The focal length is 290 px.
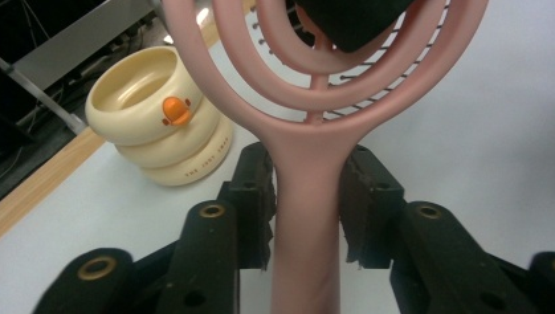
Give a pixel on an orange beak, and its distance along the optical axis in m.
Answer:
(174, 110), 0.213 m

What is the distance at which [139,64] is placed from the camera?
0.855ft

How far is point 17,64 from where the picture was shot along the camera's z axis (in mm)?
1259

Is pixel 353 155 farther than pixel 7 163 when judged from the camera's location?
No

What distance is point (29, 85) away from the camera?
1.28 m

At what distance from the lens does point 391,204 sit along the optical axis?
0.07 metres

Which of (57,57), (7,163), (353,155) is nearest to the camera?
(353,155)

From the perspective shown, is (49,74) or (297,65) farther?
(49,74)

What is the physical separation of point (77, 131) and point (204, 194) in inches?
61.35

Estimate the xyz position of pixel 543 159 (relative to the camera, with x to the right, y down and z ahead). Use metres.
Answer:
(0.195, 0.002, 0.210)

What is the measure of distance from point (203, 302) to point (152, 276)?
2.1 centimetres

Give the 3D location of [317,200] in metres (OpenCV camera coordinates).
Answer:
(0.012, 0.014, 0.089)

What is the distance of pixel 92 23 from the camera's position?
54.64 inches

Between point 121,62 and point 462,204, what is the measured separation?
11.86 inches

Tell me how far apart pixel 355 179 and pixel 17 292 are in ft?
1.10

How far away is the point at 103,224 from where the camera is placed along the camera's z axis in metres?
0.28

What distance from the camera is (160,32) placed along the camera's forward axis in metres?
1.91

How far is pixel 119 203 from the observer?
29.2cm
